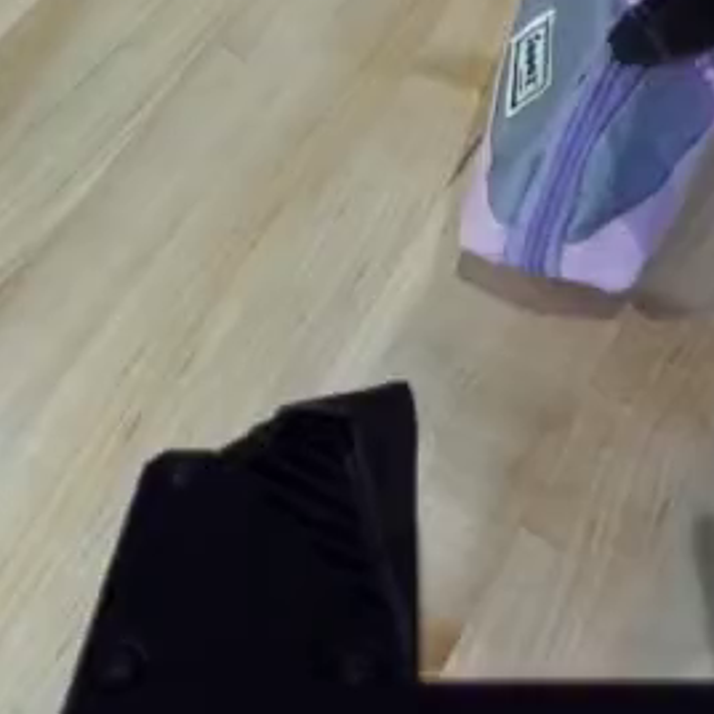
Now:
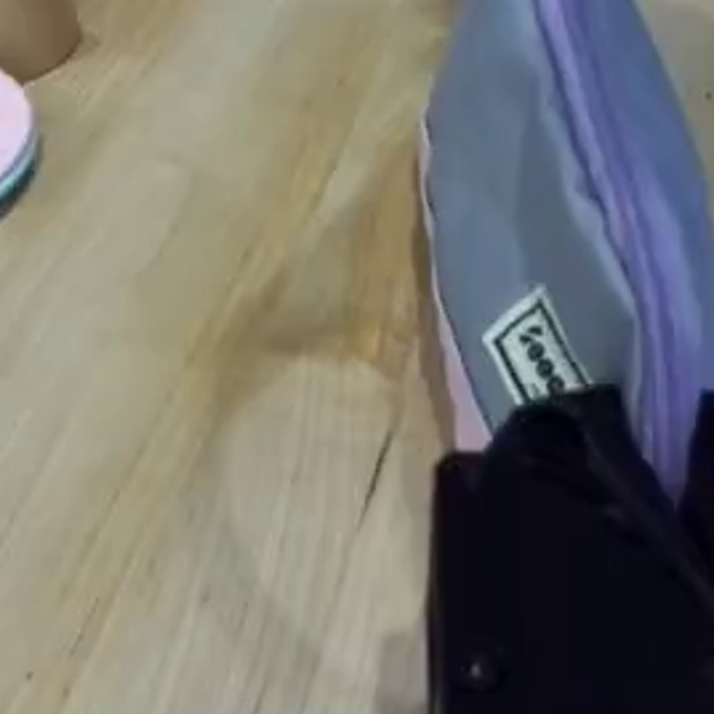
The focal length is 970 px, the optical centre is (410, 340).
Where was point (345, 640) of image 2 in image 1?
[418, 250]
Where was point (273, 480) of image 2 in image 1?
[397, 152]
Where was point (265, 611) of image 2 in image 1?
[375, 224]
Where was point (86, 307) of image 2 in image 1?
[301, 23]
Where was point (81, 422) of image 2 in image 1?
[286, 95]
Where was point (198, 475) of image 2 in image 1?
[352, 140]
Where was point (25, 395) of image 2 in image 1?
[255, 73]
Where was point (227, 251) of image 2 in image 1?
out of view
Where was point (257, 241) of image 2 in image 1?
out of view
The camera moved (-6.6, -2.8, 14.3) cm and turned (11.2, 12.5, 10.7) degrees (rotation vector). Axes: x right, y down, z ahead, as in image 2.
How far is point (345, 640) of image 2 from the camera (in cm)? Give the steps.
In image 1: (418, 250)
Lens distortion: small
Corrected for the turn = (418, 250) rotated by (-11.2, -12.5, -10.7) degrees = (204, 460)
Disparity in y = 460 - 640 = -180 px
Pixels from centre = 460 - 340 = 120 px
Depth = (focal length × move down - pixels from centre × move ahead) / disparity = (970 × (-2.8) - 120 × 14.3) / (-180) = (-2716 - 1716) / (-180) = -4432 / (-180) = 24.6 cm
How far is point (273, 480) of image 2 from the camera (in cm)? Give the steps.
In image 1: (397, 152)
Lens distortion: small
Corrected for the turn = (397, 152) rotated by (-11.2, -12.5, -10.7) degrees = (166, 367)
Disparity in y = 367 - 480 = -113 px
Pixels from centre = 367 - 340 = 27 px
Depth = (focal length × move down - pixels from centre × move ahead) / disparity = (970 × (-2.8) - 27 × 14.3) / (-113) = (-2716 - 386.1) / (-113) = -3102.1 / (-113) = 27.5 cm
